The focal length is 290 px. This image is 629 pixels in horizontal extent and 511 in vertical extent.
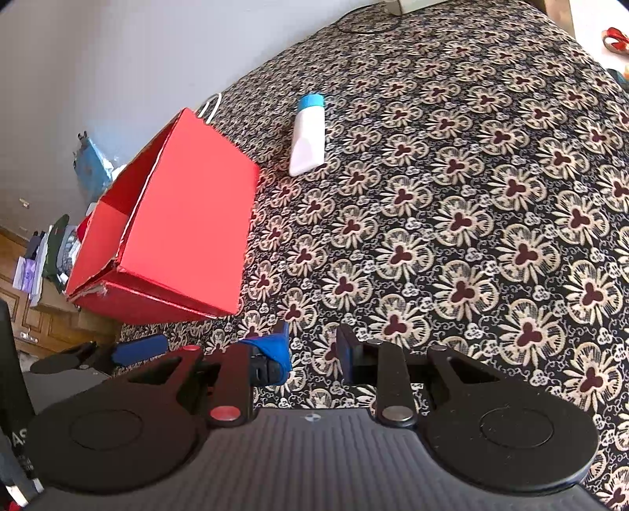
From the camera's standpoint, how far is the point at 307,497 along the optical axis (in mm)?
35

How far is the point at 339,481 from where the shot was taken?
0.038m

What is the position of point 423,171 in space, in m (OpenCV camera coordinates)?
(0.087, -0.067, 0.217)

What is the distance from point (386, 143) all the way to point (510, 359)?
206mm

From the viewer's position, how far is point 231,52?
1.747 feet

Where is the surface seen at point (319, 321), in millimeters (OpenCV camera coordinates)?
(4, 49, 218)

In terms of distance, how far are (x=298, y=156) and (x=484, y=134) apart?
17.8 cm

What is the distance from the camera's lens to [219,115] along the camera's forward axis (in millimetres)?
545

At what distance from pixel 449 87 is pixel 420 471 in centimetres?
30.1

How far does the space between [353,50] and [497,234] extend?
0.357 meters

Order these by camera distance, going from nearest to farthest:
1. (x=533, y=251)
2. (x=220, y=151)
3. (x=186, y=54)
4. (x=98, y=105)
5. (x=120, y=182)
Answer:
(x=533, y=251)
(x=220, y=151)
(x=120, y=182)
(x=186, y=54)
(x=98, y=105)

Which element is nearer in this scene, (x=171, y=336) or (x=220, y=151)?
(x=220, y=151)

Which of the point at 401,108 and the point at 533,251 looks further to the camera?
the point at 401,108

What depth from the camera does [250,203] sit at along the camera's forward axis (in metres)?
0.327

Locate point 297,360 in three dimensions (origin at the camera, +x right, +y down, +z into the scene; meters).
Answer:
(-0.013, 0.080, 0.215)

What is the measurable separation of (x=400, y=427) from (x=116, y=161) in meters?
1.092

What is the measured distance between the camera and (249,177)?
1.093 feet

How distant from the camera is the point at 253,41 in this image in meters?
0.509

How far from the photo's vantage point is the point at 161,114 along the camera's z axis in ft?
2.254

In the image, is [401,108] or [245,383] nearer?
[245,383]

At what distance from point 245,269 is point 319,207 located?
98 millimetres

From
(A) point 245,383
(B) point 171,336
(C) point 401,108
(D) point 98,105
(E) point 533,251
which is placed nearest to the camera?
(A) point 245,383

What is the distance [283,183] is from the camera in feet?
1.031
